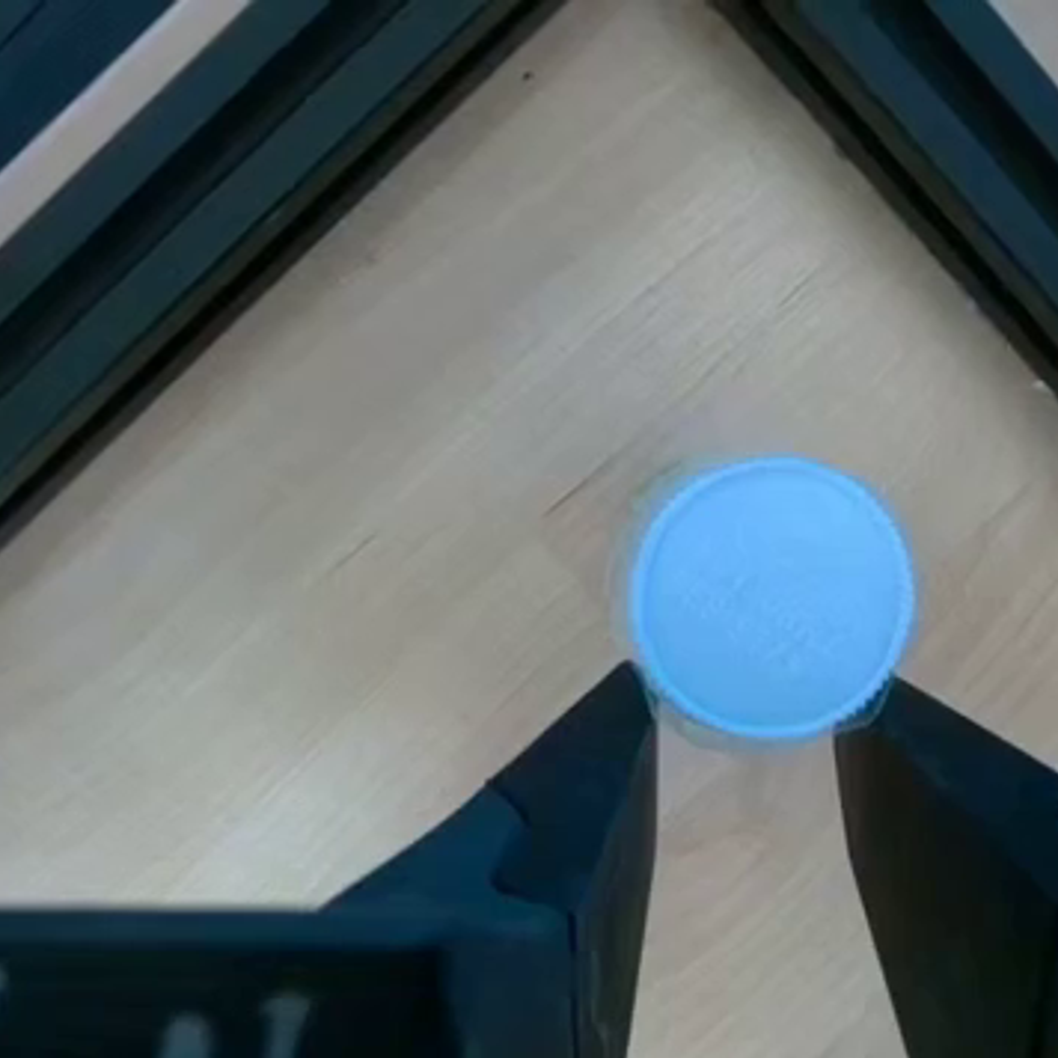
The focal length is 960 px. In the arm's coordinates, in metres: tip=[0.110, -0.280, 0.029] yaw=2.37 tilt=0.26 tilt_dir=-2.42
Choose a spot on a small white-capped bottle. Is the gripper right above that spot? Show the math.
Small white-capped bottle: at (765, 598)
Where the gripper would land: (738, 630)
Error right in the picture ~ -0.003 m
Error up in the picture ~ 0.016 m
Picture right, in the arm's axes = (cos(yaw), sin(yaw)) = (cos(2.37), sin(2.37)) = (-0.717, 0.697)
Picture up, in the arm's axes = (-sin(yaw), cos(yaw)) = (-0.697, -0.717)
Move = error right * picture right + error up * picture up = -0.003 * (-0.717, 0.697) + 0.016 * (-0.697, -0.717) = (-0.009, -0.014) m
Target = tip + move = (0.110, -0.280) + (-0.009, -0.014) = (0.101, -0.294) m
Distance to move = sqrt((-0.009)**2 + (-0.014)**2) = 0.017 m
Lined up (within 0.02 m)? 0.017 < 0.02, so yes
